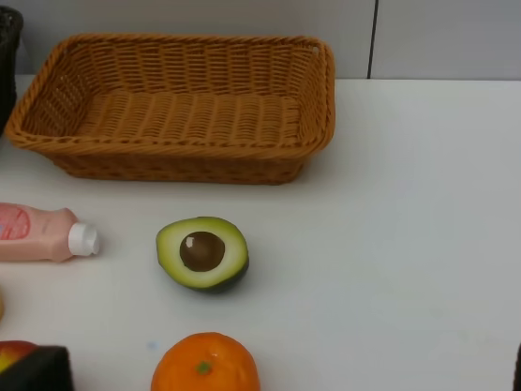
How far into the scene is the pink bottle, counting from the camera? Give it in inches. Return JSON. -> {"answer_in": 18.7}
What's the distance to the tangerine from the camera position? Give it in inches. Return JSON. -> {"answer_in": 13.8}
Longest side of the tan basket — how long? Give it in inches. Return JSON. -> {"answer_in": 11.6}
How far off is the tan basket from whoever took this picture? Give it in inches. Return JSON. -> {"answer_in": 20.5}
